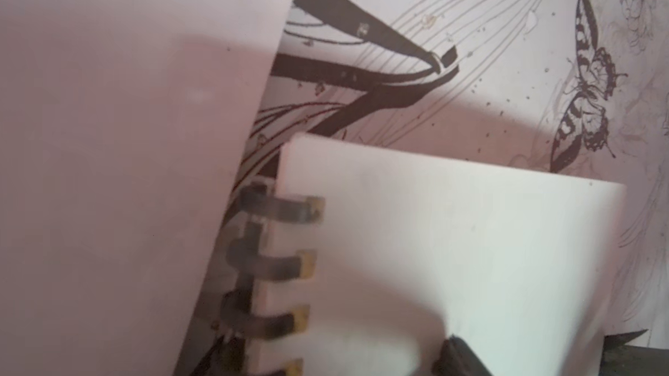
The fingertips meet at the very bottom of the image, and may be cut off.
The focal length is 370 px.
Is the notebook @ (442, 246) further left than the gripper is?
nope
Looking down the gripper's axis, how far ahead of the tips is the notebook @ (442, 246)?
roughly 0.011 m
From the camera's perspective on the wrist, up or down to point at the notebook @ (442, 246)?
up
